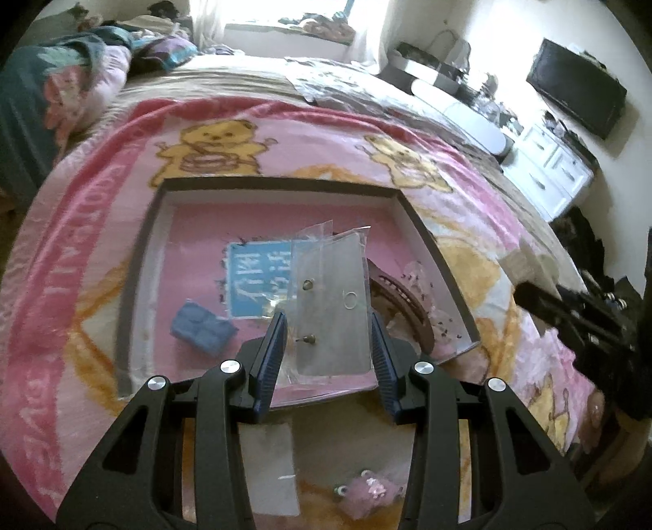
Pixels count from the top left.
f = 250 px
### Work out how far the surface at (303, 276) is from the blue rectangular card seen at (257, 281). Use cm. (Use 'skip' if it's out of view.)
Around 11.0cm

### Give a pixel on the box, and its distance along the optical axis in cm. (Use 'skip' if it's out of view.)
(428, 240), 27.7cm

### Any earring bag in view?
Yes

